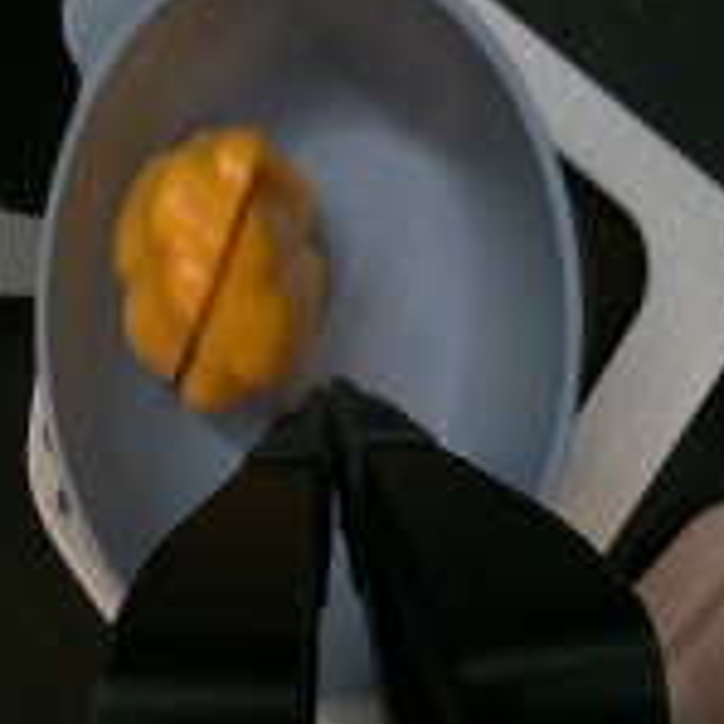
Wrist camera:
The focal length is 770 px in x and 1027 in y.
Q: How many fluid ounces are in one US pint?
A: There are 16 US fluid ounces in one US pint.
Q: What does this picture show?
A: A black gripper is positioned over a grey-blue oval bowl or pan that has a lumpy orange object with a dark line across it inside.
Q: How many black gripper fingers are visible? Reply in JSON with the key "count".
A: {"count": 2}
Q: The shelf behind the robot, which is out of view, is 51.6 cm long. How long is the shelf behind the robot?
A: The shelf behind the robot is 51.6 cm long.
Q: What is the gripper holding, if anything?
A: Nothing, it looks empty.
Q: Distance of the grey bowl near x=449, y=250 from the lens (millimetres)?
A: 189 mm
